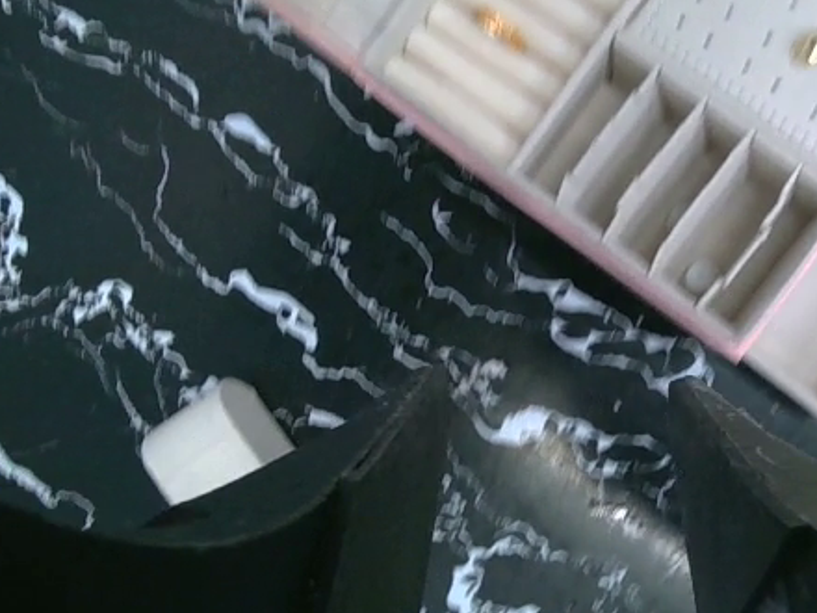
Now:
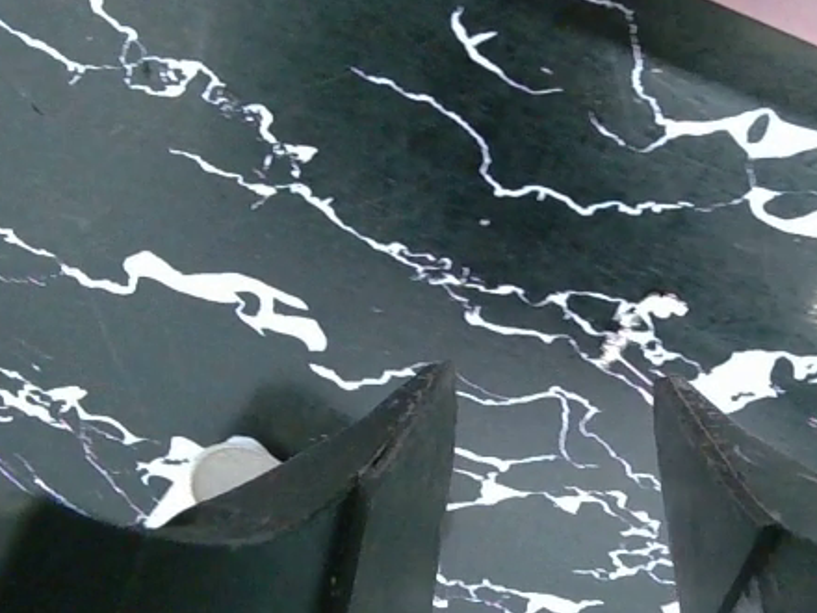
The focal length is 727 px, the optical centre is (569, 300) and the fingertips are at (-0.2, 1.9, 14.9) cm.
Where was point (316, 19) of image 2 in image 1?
[373, 187]
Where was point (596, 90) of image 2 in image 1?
[491, 253]
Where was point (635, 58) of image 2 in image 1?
[512, 244]
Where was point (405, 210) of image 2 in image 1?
[383, 285]
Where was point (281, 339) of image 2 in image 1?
[293, 336]
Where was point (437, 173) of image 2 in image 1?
[404, 271]
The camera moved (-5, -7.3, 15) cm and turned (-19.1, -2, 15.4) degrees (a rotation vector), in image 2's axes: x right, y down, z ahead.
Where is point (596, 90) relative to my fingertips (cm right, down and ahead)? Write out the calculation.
Same point in image 1: (491, 253)
Lens distortion: small
Corrected for the turn = (491, 253) rotated by (19.1, 2, -15.4) degrees = (467, 20)
Disparity in x = 467 - 596 = -129 px
Pixels from centre = 467 - 569 = -102 px
Depth = (focal length * move right - pixels from centre * move ahead) / disparity = (727 * (-5) - (-102) * 15) / (-129) = (-3635 - (-1530)) / (-129) = -2105 / (-129) = 16.3 cm
Right of the camera = (x - centre x) * depth / focal length = (596 - 569) * 16.3 / 727 = 0.6 cm
Down from the camera = (y - centre y) * depth / focal length = (90 - 300) * 16.3 / 727 = -4.7 cm
From the fingertips = (right, down, depth) - fingertips = (0.6, -4.7, 16.3) - (-0.2, 1.9, 14.9) = (0.8, -6.6, 1.4) cm
Between the fingers? no
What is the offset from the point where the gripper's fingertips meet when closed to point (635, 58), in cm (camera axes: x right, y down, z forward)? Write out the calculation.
Same point in image 1: (512, 244)
Lens distortion: small
Corrected for the turn = (512, 244) rotated by (19.1, 2, -15.4) degrees = (486, 3)
Disparity in x = 486 - 635 = -149 px
Pixels from centre = 486 - 569 = -83 px
Depth = (focal length * move right - pixels from centre * move ahead) / disparity = (727 * (-5) - (-83) * 15) / (-149) = (-3635 - (-1245)) / (-149) = -2390 / (-149) = 16.0 cm
Right of the camera = (x - centre x) * depth / focal length = (635 - 569) * 16.0 / 727 = 1.5 cm
Down from the camera = (y - centre y) * depth / focal length = (58 - 300) * 16.0 / 727 = -5.3 cm
From the fingertips = (right, down, depth) - fingertips = (1.5, -5.3, 16.0) - (-0.2, 1.9, 14.9) = (1.7, -7.2, 1.1) cm
Between the fingers? no
